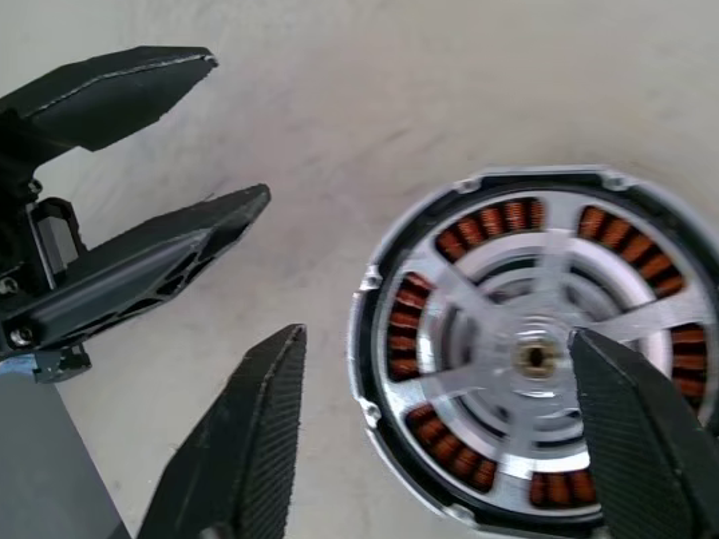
- Looking at this photo, what's the depth of the motor housing near (417, 464)?
- 13.0 cm
- Looking at this photo, what's the depth of pixel (105, 289)?
- 13.2 cm
- Looking at this photo, what's the depth of pixel (182, 68)?
- 14.9 cm
- Looking at this photo, what's the depth of pixel (481, 34)?
- 18.1 cm
- Looking at this photo, what's the depth of pixel (633, 122)?
- 15.4 cm
- Looking at this photo, what's the depth of pixel (525, 177)?
- 12.8 cm
- Give me the range from the camera to pixel (359, 214).
- 19.4 cm
